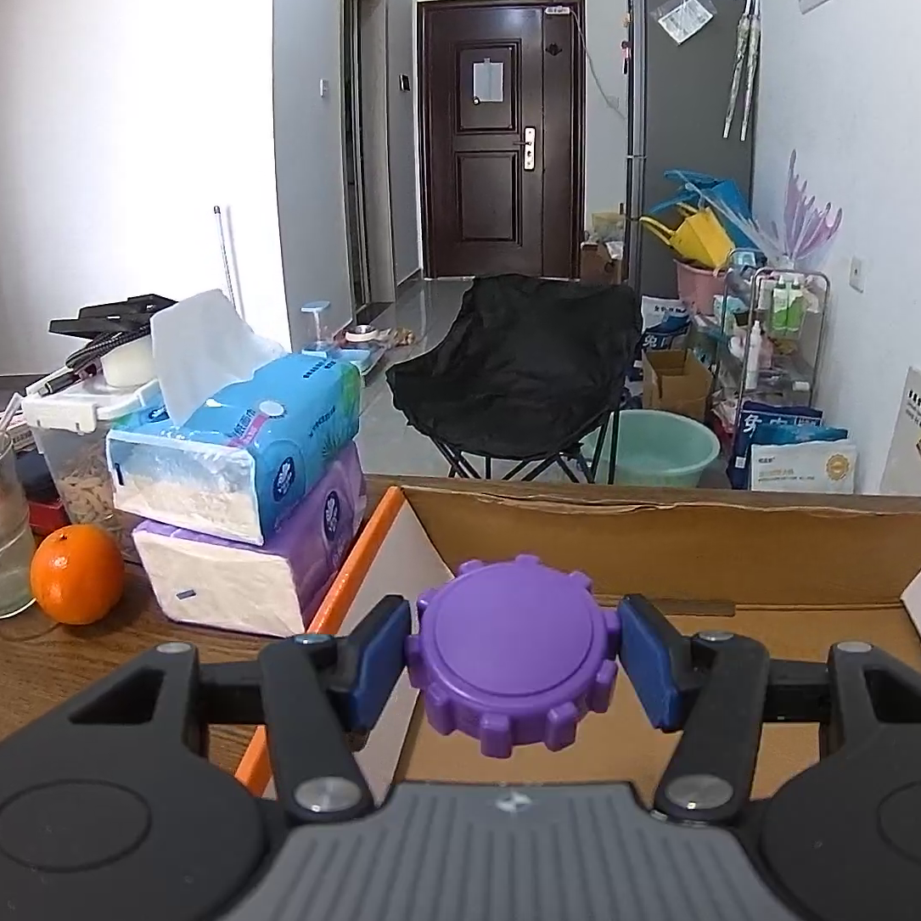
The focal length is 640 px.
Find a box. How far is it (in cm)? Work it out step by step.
Position in the image: (677, 383)
Endpoints: (644, 384), (711, 386)
Size in the image = sqrt((711 - 644)**2 + (386 - 384)**2) = 67 px
True size ~ 22.9 cm
Distance = focal length * true size / size in the image = 640 * 22.9 / 67 = 218.7 cm
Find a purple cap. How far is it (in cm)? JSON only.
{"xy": [512, 651], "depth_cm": 13.6}
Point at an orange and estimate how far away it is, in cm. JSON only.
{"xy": [78, 563], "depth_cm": 30.0}
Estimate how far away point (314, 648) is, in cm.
10.5
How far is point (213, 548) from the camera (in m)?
0.294
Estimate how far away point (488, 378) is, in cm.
159.0
